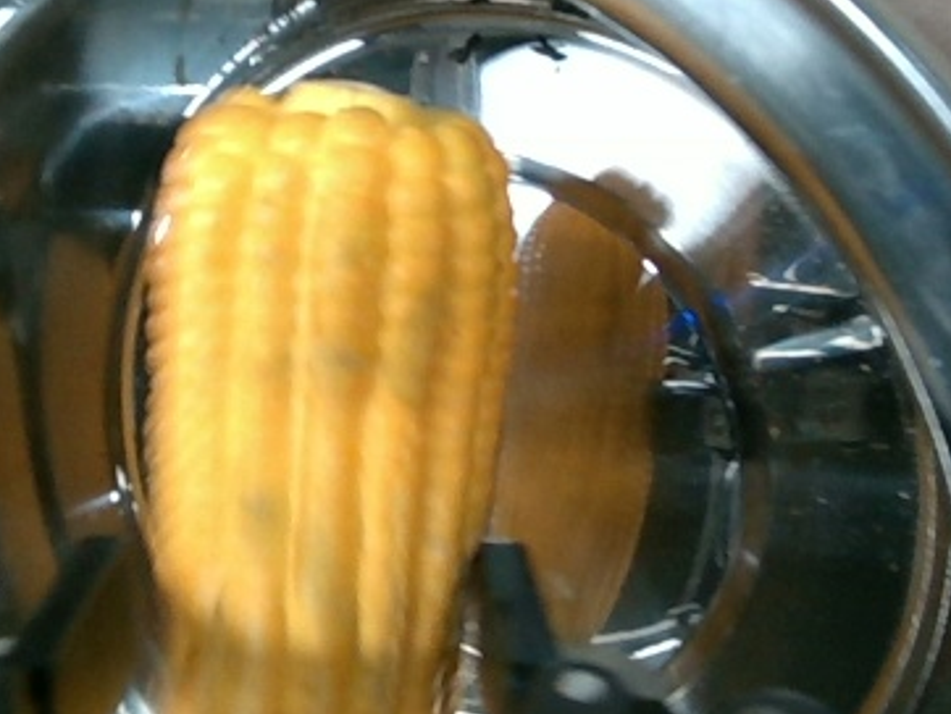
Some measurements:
Prompt: Tell me the horizontal and vertical moves to align the end effector with the cob near (316, 460).
Response: Right by 0.3 centimeters, up by 2.9 centimeters

